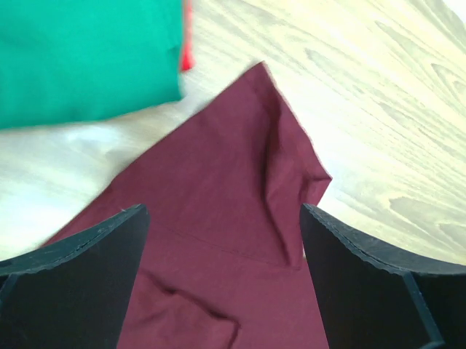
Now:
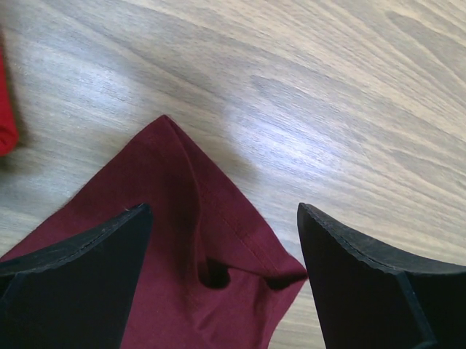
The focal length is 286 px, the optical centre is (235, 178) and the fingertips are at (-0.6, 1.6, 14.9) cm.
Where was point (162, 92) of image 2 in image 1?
[259, 51]
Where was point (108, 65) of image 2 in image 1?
[234, 33]
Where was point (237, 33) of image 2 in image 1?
[298, 23]
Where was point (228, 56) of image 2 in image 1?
[293, 35]
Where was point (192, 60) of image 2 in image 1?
[275, 35]
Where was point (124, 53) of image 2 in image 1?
[242, 27]
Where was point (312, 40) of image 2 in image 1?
[336, 30]
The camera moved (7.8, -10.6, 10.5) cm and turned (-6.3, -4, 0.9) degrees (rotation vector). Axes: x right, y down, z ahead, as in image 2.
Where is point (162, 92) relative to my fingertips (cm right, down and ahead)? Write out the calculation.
In image 1: (259, 51)
Lens distortion: small
Corrected for the turn = (259, 51) rotated by (6.3, 4, -0.9) degrees = (279, 9)
Disparity in x = 279 − 162 = 117 px
Pixels from centre = 279 − 235 = 44 px
Depth = (focal length × move right − pixels from centre × move ahead) ÷ disparity = (286 × 7.8 − 44 × 10.5) ÷ 117 = (2230.8 − 462) ÷ 117 = 1768.8 ÷ 117 = 15.1 cm
Right of the camera = (x − centre x) × depth ÷ focal length = (162 − 235) × 15.1 ÷ 286 = -3.9 cm
Down from the camera = (y − centre y) × depth ÷ focal length = (92 − 178) × 15.1 ÷ 286 = -4.5 cm
Offset = (right, down, depth) − fingertips = (-3.9, -4.5, 15.1) − (-0.6, 1.6, 14.9) = (-3.3, -6.1, 0.2) cm
Between the fingers? no
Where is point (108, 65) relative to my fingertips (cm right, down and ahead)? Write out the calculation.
In image 1: (234, 33)
Lens distortion: small
Corrected for the turn = (234, 33) rotated by (6.3, 4, -0.9) degrees = (252, -10)
Disparity in x = 252 − 108 = 144 px
Pixels from centre = 252 − 235 = 17 px
Depth = (focal length × move right − pixels from centre × move ahead) ÷ disparity = (286 × 7.8 − 17 × 10.5) ÷ 144 = (2230.8 − 178.5) ÷ 144 = 2052.3 ÷ 144 = 14.3 cm
Right of the camera = (x − centre x) × depth ÷ focal length = (108 − 235) × 14.3 ÷ 286 = -6.4 cm
Down from the camera = (y − centre y) × depth ÷ focal length = (65 − 178) × 14.3 ÷ 286 = -5.7 cm
Offset = (right, down, depth) − fingertips = (-6.4, -5.7, 14.3) − (-0.6, 1.6, 14.9) = (-5.8, -7.3, -0.6) cm
Between the fingers? no
